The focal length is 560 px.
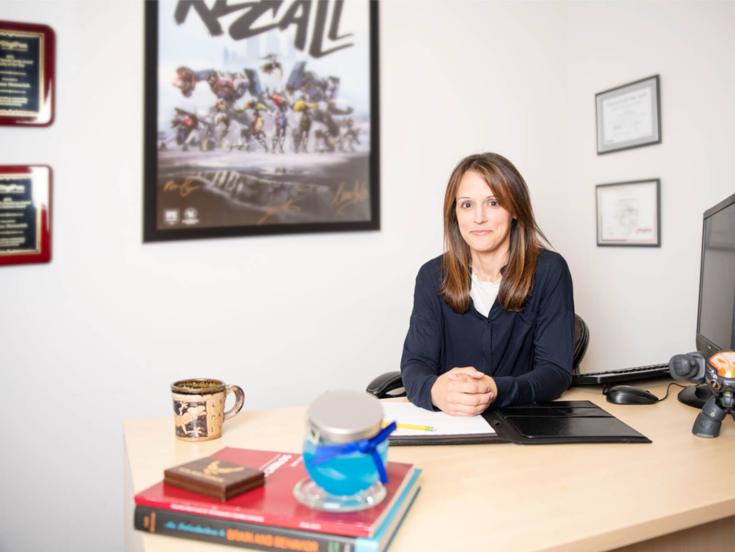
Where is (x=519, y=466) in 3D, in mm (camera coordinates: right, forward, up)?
(274, 1002, -343)

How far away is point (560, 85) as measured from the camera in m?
2.92

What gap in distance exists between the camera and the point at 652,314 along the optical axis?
7.78 ft

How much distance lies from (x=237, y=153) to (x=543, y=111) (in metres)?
1.60

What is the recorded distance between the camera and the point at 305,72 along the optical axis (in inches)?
94.9

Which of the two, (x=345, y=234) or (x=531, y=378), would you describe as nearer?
(x=531, y=378)

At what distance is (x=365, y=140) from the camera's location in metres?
2.53

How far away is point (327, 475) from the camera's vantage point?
2.42ft

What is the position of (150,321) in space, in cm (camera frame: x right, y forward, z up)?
(-85, 222, -18)

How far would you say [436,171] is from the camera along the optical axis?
106 inches

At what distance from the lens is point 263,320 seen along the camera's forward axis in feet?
7.87

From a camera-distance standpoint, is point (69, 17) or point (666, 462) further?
point (69, 17)

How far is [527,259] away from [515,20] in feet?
5.62

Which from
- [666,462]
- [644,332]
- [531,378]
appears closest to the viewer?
[666,462]

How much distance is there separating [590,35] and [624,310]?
4.50 feet

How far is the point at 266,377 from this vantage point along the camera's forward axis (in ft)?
7.89

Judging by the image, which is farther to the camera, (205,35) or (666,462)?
(205,35)

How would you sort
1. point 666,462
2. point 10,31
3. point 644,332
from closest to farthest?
1. point 666,462
2. point 10,31
3. point 644,332

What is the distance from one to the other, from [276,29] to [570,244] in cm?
175

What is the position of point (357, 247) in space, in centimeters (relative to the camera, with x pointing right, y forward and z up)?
(-5, 255, 13)

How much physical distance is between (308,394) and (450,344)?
95cm

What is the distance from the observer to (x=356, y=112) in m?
2.51

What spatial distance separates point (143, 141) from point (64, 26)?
46 centimetres
